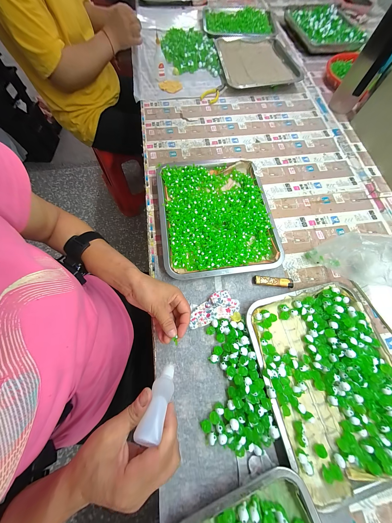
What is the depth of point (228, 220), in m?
0.397
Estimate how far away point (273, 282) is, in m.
0.354
